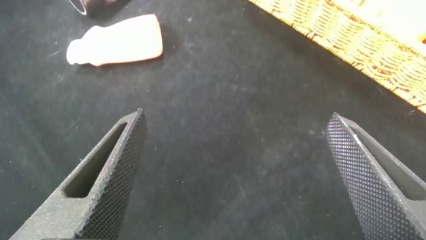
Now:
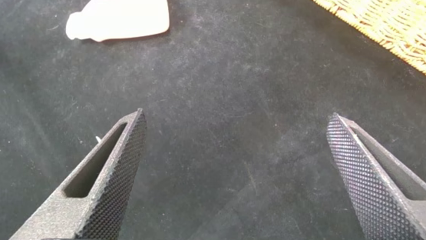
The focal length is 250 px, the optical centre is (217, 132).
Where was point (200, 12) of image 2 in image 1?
[191, 39]
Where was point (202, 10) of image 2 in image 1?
[192, 36]
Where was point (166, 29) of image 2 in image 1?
[159, 54]
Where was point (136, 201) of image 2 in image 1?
[133, 215]
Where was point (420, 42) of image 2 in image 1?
[385, 64]
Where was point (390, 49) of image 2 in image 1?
[361, 70]
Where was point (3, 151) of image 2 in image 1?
[4, 171]
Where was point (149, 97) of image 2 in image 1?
[145, 117]
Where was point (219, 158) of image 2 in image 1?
[211, 172]
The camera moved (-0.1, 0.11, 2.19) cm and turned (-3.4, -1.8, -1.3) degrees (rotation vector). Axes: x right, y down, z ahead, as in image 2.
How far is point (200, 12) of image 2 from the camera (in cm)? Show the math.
In image 1: (191, 39)
Lens distortion: small
Corrected for the turn = (191, 39) rotated by (3.4, 1.8, 1.3) degrees = (201, 21)
Shift in y = 21 - 12 = 9 px, too small to triangulate
Depth by eye ≈ 29.2 cm
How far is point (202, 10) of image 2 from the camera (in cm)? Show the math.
In image 1: (192, 36)
Lens distortion: small
Corrected for the turn = (192, 36) rotated by (3.4, 1.8, 1.3) degrees = (202, 18)
Shift in y = 18 - 10 = 8 px, too small to triangulate
Depth by eye ≈ 29.3 cm
